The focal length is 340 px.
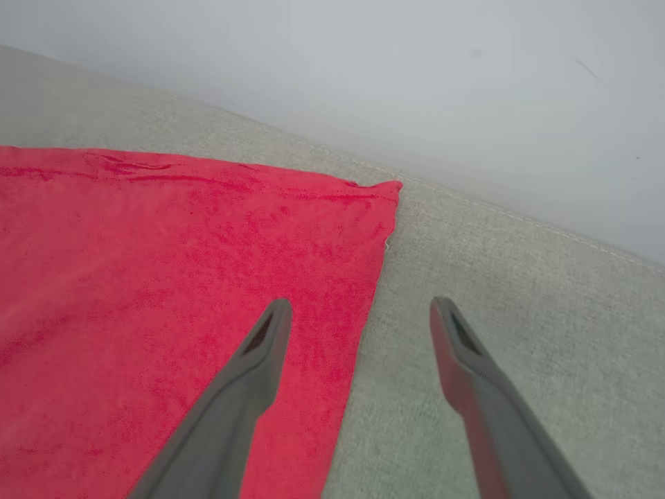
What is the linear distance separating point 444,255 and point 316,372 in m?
0.115

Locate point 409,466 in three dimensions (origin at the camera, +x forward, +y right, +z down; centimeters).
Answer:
(18.6, 4.3, 12.0)

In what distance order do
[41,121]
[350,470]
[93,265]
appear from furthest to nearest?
1. [41,121]
2. [93,265]
3. [350,470]

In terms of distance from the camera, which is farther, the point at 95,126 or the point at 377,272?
the point at 95,126

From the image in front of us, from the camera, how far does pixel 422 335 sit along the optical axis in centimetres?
21.2

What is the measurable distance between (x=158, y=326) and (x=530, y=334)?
9.50 inches

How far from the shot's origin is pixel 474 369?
0.267ft

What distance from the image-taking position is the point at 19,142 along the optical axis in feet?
1.024

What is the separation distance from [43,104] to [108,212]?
16.1 cm

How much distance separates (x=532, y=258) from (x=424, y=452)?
143 millimetres

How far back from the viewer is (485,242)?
0.234 meters

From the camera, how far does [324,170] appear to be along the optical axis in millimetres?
288

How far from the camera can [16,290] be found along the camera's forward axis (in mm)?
244

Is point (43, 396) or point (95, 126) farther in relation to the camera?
point (95, 126)

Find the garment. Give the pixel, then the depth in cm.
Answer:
[138, 278], 24.7 cm

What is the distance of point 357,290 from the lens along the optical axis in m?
0.233

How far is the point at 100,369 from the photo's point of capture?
0.217m

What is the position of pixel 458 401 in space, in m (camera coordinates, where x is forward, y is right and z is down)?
(0.084, 0.032, 0.038)
